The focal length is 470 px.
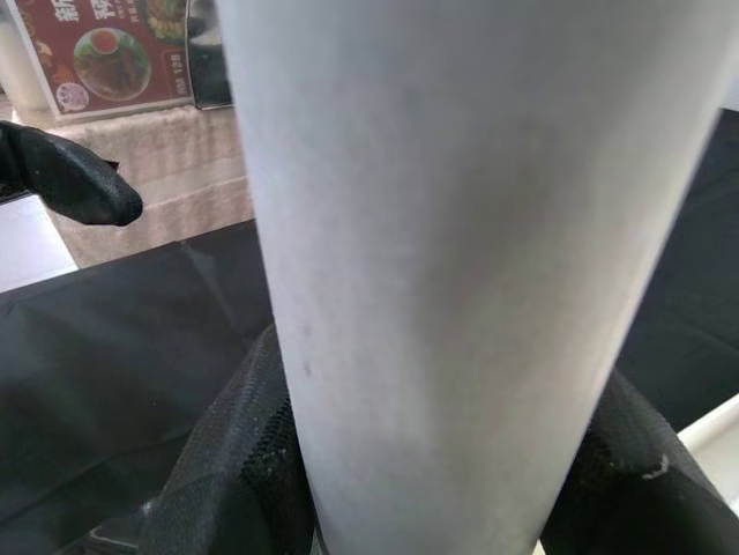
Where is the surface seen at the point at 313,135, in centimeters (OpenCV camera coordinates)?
(-0.6, -1.3, 4.3)

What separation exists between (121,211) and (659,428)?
0.595ft

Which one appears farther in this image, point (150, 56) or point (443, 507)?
point (150, 56)

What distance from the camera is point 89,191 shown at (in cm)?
17.5

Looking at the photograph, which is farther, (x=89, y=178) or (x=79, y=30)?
(x=79, y=30)

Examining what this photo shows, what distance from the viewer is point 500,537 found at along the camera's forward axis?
60mm

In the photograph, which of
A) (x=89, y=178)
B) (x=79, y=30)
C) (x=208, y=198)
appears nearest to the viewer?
(x=89, y=178)

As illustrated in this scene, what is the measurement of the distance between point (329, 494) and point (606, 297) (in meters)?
0.043

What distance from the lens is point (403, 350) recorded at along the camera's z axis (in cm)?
5.3

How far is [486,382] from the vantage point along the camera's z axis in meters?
0.054

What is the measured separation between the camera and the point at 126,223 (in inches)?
7.06

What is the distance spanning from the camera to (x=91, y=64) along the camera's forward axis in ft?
2.221

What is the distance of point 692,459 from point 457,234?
4.5cm

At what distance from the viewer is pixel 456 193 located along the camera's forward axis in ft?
0.141

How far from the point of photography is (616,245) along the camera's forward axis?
1.92 inches

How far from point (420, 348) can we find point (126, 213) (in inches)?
6.43

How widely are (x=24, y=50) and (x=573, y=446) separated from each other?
836 mm

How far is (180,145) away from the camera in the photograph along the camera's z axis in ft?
2.653

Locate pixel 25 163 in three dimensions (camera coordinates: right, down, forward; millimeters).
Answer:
(-146, -47, 192)

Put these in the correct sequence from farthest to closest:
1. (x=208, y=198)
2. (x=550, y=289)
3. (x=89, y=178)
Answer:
(x=208, y=198) → (x=89, y=178) → (x=550, y=289)

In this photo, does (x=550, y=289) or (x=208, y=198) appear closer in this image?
(x=550, y=289)

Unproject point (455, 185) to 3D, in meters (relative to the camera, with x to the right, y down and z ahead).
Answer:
(0.007, -0.008, 0.043)

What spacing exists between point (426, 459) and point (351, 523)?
1.7 cm
